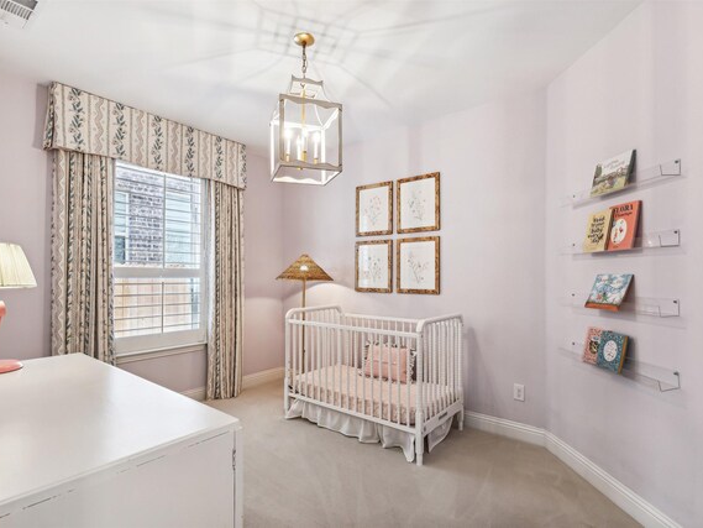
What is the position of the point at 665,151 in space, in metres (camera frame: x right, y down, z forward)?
(1.42, -0.51, 1.74)

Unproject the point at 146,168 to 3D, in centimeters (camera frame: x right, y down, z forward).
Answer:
(-170, -79, 324)

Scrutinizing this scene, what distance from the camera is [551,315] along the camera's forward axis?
8.38ft

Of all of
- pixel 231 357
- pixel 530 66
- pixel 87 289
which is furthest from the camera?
pixel 231 357

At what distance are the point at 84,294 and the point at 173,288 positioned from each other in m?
0.75

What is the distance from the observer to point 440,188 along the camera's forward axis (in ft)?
10.4

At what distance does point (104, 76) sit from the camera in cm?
257

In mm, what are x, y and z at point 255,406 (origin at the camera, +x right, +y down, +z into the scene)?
(-852, 1259, 3450)

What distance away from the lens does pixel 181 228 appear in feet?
11.5

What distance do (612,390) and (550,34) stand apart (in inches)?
75.8

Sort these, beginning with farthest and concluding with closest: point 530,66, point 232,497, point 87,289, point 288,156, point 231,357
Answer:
point 231,357, point 87,289, point 530,66, point 288,156, point 232,497

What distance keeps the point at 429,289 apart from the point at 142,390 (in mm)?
2279

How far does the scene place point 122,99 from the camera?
115 inches

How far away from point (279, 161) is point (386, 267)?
1.93 meters

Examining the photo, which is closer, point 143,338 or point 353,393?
point 353,393

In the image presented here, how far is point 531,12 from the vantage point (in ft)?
6.24

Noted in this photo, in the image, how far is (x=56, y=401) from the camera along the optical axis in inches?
53.7

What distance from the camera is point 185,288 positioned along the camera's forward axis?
3.57 metres

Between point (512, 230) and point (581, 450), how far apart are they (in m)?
1.45

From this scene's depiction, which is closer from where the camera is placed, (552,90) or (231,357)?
(552,90)

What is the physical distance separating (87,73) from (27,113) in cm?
52

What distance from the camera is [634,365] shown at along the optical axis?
1880mm

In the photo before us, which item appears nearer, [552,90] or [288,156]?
[288,156]
